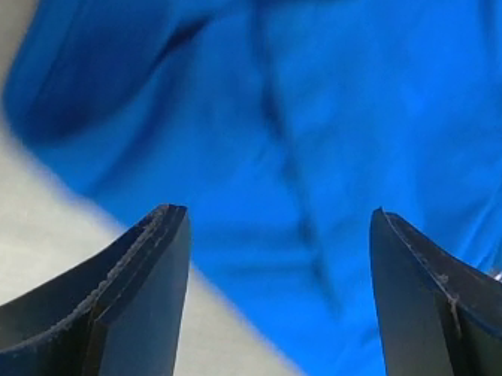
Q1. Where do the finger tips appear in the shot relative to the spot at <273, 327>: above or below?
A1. In the shot, the finger tips are above the spot at <273, 327>.

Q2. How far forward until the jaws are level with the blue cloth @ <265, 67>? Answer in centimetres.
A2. Looks like 7.1 centimetres.

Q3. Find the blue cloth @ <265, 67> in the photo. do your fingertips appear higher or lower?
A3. In the photo, the fingertips appear lower than the blue cloth @ <265, 67>.

